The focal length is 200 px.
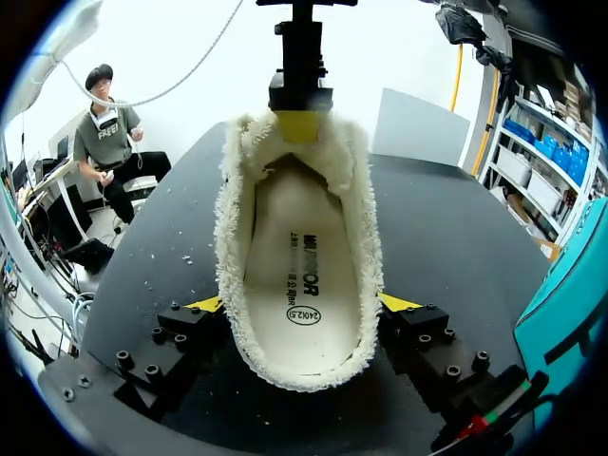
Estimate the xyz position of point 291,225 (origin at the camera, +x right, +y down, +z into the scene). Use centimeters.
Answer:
(-0.9, -0.1, 13.5)

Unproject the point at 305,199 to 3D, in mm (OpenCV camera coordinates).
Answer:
(1, -19, 140)

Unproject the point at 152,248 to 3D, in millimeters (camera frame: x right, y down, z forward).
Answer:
(-144, 21, 148)

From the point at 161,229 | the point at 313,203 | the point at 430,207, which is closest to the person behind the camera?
the point at 313,203

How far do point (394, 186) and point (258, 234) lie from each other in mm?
219

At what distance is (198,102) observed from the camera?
44.15 inches

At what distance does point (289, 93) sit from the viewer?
0.074 metres

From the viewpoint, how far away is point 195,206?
0.200m

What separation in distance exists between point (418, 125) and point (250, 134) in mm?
396

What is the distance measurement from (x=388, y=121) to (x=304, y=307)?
0.376 metres

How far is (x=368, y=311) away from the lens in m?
0.080

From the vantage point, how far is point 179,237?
0.162m

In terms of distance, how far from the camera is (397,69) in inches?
43.64

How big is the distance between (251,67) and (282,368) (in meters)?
1.554

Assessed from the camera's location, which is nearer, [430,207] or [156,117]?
[430,207]

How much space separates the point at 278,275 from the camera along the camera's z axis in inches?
4.40

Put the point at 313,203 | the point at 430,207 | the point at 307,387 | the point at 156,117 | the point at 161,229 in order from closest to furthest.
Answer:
the point at 307,387 < the point at 313,203 < the point at 161,229 < the point at 430,207 < the point at 156,117

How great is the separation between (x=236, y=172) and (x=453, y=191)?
359 millimetres

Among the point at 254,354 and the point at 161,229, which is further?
the point at 161,229

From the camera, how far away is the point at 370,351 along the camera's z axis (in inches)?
2.79

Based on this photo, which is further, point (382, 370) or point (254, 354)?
point (382, 370)

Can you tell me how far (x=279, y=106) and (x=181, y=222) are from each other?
15.9 centimetres

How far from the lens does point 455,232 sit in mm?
193
